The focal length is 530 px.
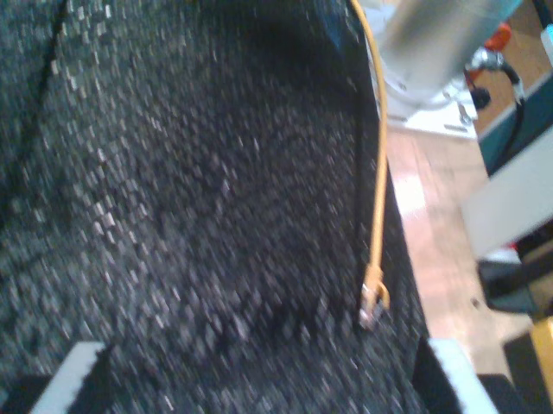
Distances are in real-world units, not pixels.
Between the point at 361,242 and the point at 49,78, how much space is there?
219 mm

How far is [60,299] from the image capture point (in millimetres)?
261

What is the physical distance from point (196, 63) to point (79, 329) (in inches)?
7.99

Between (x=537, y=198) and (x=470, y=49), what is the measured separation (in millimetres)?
174

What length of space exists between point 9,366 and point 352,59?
334mm

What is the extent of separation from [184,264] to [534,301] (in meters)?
0.33

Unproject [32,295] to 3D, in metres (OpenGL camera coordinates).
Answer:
(-0.119, -0.041, -0.258)

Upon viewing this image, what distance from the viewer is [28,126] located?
30.1 centimetres

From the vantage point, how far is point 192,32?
387 mm

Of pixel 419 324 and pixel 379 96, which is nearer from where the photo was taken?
pixel 419 324

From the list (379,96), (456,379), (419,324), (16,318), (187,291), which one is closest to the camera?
(456,379)

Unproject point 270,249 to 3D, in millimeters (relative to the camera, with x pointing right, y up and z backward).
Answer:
(-5, -23, -316)

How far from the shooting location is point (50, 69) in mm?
327

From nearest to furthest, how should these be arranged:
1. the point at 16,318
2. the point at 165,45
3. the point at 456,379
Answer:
the point at 456,379, the point at 16,318, the point at 165,45

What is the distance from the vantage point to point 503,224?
0.45m

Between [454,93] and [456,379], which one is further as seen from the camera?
[454,93]

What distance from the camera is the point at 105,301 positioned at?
10.53 inches

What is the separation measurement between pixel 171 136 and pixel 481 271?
0.988 ft

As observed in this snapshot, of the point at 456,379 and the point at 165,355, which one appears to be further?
the point at 165,355

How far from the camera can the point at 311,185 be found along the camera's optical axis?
13.91 inches

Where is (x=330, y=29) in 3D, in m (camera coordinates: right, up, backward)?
(0.044, 0.153, -0.445)

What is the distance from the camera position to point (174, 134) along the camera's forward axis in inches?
13.10

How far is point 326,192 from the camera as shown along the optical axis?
0.35 metres
